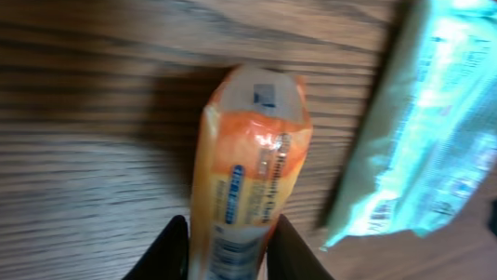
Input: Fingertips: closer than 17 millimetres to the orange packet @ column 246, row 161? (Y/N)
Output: N
